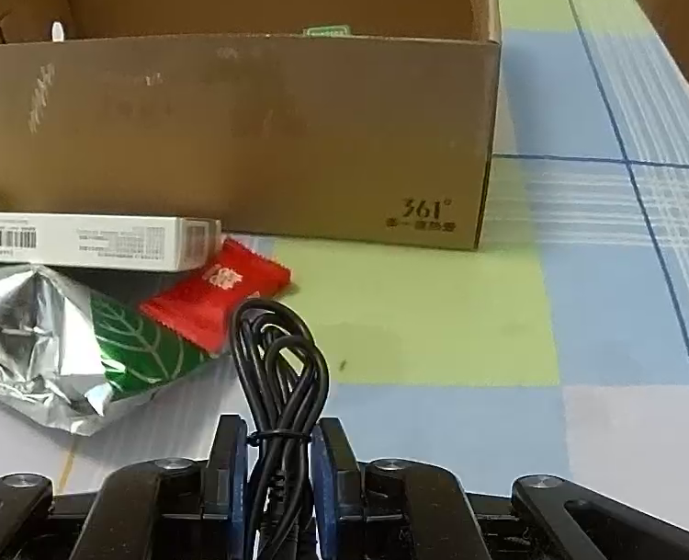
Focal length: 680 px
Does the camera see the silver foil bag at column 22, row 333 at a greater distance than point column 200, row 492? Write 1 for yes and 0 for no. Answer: 1
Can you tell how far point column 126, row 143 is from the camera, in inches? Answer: About 13.6 in
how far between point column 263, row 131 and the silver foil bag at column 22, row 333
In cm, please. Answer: About 15.2 cm
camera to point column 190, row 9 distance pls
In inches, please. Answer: About 19.8 in
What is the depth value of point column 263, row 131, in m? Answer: About 0.327 m
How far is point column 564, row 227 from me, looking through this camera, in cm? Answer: About 38.6 cm
